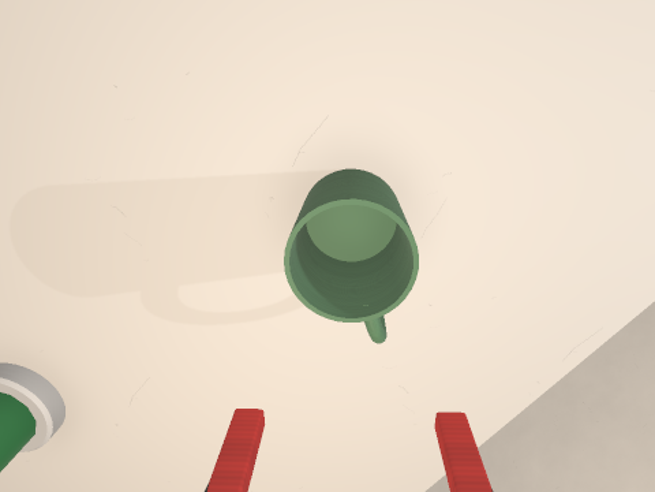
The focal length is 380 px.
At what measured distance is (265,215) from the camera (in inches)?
11.43

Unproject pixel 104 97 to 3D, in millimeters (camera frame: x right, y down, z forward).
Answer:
(-151, -100, 266)

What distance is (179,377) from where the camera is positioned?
352mm

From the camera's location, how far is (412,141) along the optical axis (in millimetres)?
264

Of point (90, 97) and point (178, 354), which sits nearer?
point (90, 97)

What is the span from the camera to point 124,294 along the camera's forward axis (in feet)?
1.06

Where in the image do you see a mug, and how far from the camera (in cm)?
(352,250), 29.2 cm

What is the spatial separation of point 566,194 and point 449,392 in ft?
0.63

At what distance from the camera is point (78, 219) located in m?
0.30

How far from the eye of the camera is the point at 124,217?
298mm

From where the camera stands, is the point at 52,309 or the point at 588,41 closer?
the point at 588,41

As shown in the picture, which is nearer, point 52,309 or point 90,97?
point 90,97

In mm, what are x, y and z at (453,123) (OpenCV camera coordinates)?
(86, -83, 258)

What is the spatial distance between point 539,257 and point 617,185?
0.07 meters

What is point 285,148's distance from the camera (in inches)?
10.68

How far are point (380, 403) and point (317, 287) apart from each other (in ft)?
0.56

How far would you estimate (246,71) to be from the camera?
25.5 centimetres

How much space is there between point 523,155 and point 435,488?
746mm
